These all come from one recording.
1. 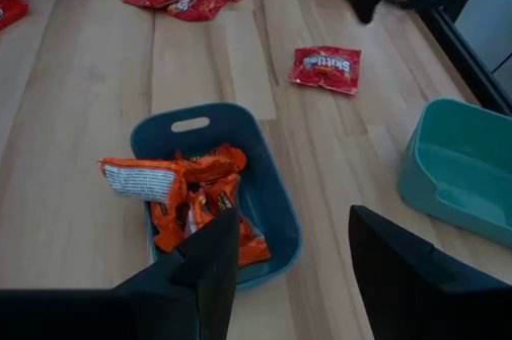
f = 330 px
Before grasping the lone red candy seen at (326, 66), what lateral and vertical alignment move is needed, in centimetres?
right 7.4 cm, then up 2.7 cm
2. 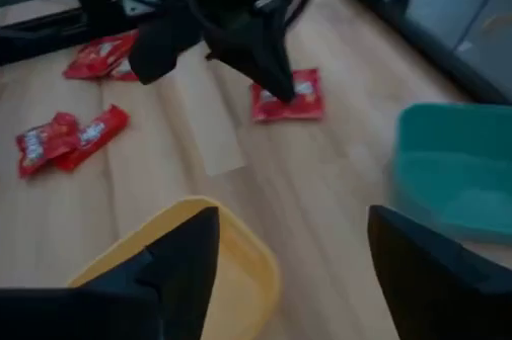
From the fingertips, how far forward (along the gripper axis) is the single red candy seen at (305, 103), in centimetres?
27.1 cm
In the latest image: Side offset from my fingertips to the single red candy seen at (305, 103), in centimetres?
right 4.4 cm
